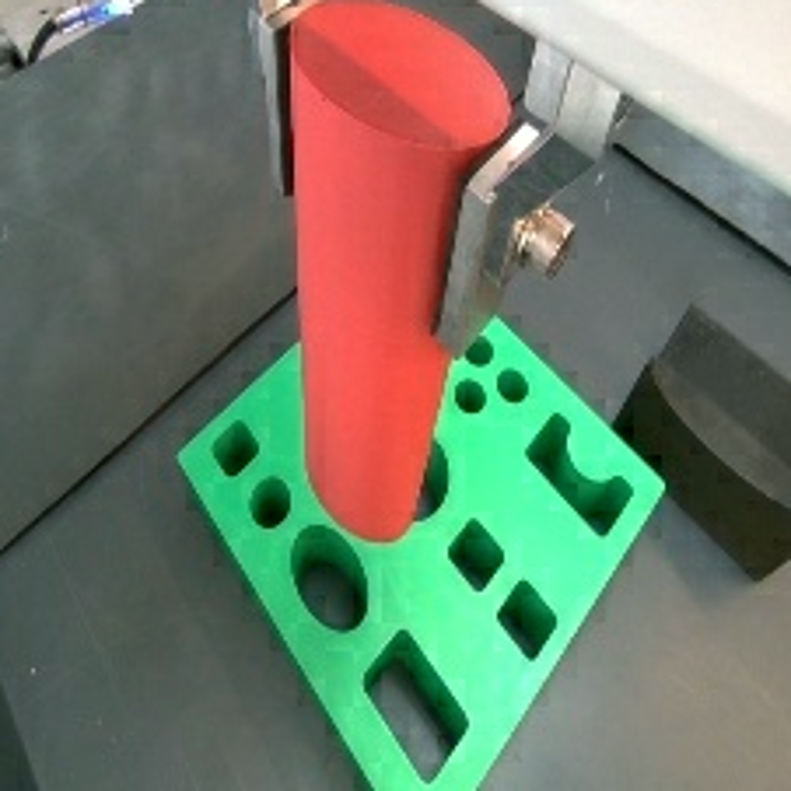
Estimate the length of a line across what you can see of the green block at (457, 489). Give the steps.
Actual size ≈ 23.1 cm
Opposite edges: (290, 657), (562, 385)
Size in the image = √((562 - 290)² + (657 - 385)²) = 385 px
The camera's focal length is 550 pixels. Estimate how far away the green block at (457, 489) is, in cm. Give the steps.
Depth = focal length · actual size / size in the image = 550 · 23.1 / 385 = 33.0 cm
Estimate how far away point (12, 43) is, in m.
0.699
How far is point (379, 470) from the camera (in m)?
0.193
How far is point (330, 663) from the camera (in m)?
0.311
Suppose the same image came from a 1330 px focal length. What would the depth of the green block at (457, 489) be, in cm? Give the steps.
Depth = focal length · actual size / size in the image = 1330 · 23.1 / 385 = 79.8 cm
